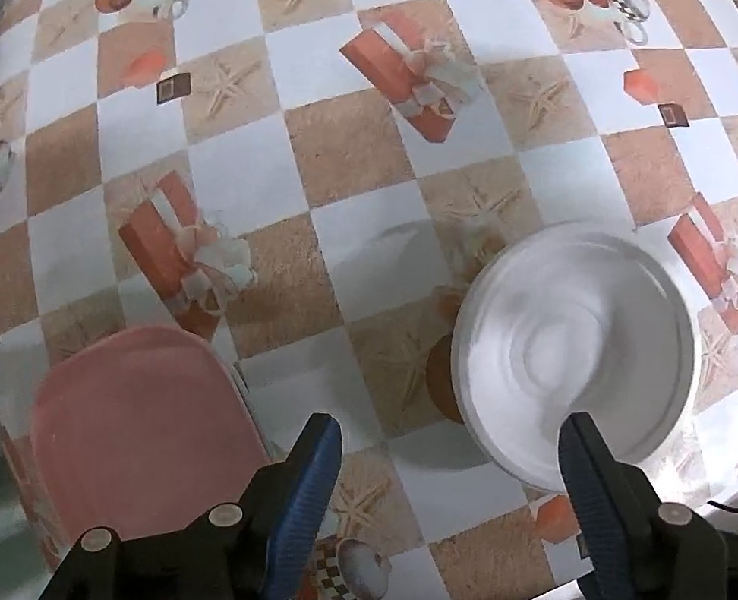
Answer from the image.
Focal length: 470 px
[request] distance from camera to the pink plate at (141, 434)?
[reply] I'd say 222 mm.
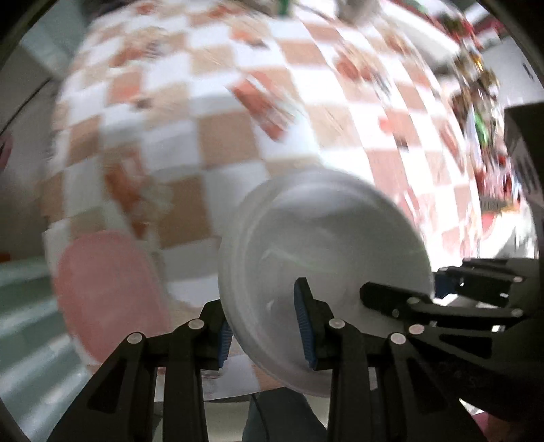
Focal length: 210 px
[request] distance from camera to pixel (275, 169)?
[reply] I'd say 183 mm.
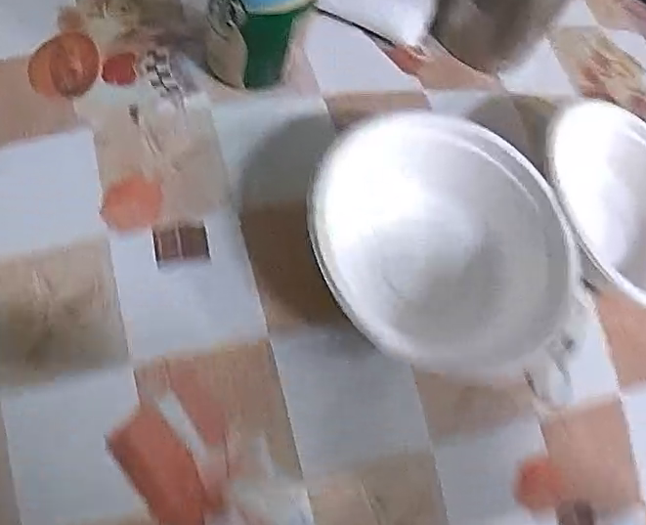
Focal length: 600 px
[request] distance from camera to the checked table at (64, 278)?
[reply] I'd say 256 mm.
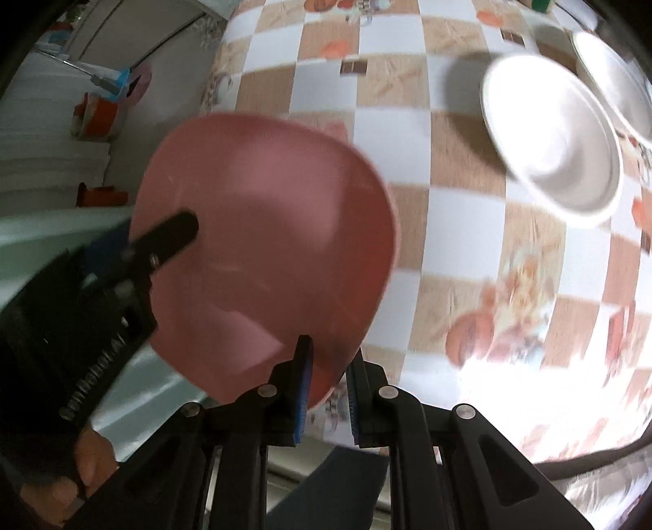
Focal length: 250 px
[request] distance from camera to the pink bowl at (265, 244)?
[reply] I'd say 120 mm.
